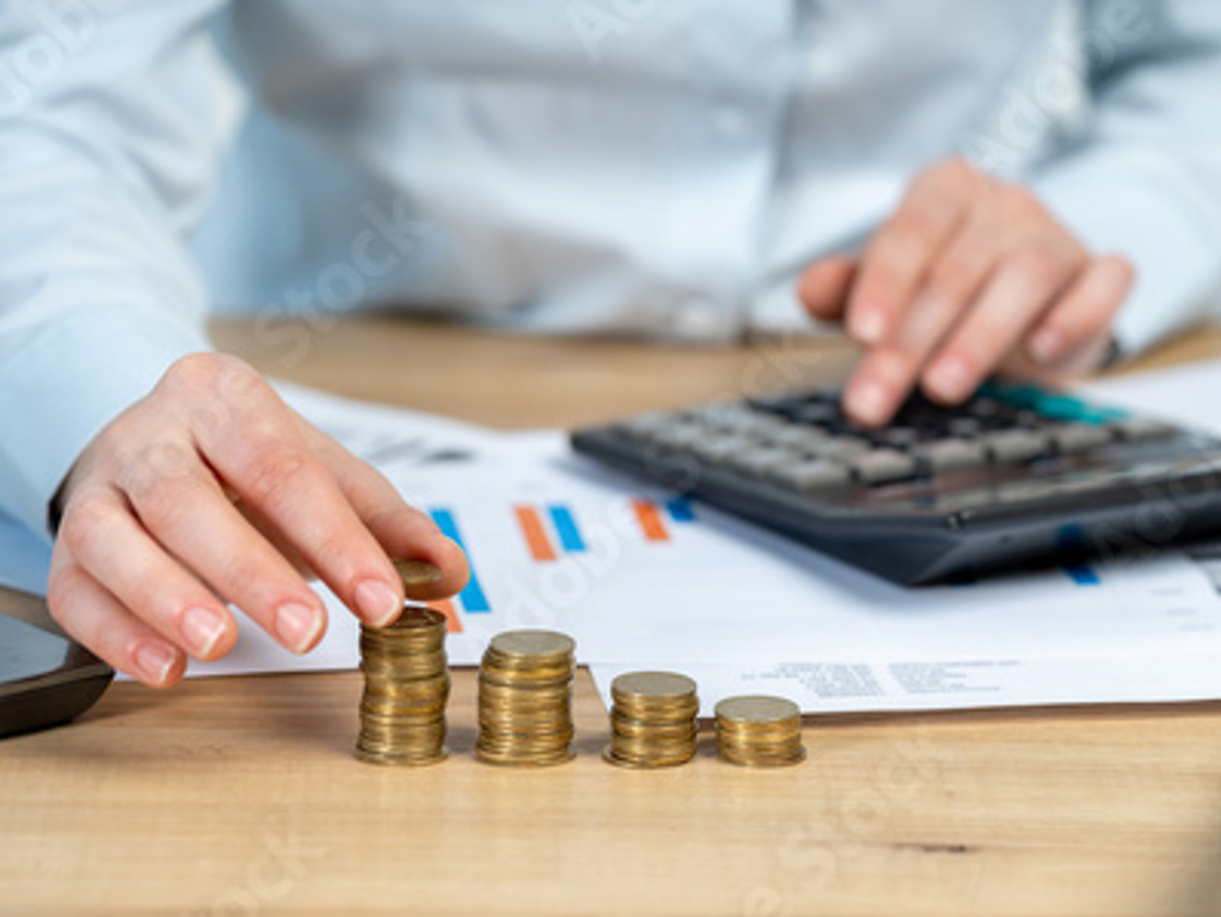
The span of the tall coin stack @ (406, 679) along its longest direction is 4.1 centimetres.
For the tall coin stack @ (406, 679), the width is 1.7 centimetres.
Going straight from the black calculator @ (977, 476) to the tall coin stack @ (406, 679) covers 18.4 centimetres.
